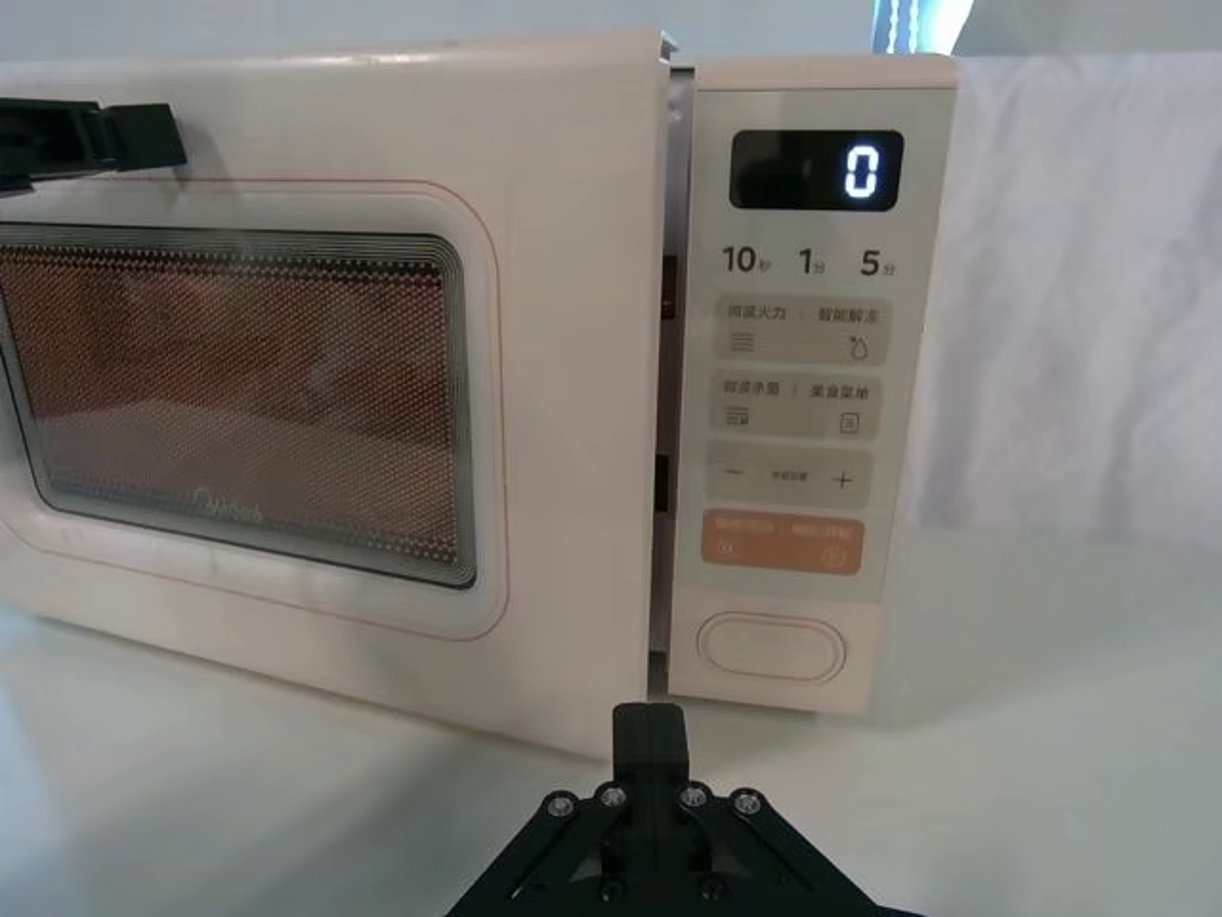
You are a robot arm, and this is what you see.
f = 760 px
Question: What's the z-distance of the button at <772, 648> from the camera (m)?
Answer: 0.295 metres

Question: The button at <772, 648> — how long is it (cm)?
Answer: 5.8 centimetres

